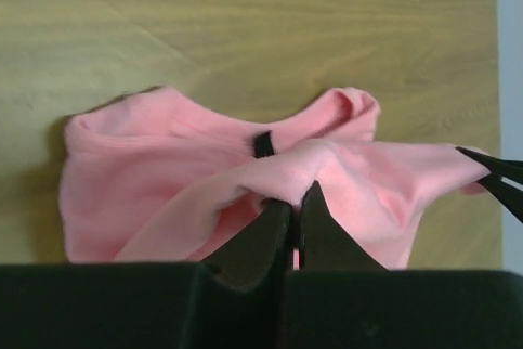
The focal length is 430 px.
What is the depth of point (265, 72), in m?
0.264
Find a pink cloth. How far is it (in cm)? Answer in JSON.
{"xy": [165, 179], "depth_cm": 20.2}
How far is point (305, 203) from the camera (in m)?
0.120
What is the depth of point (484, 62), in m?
0.596
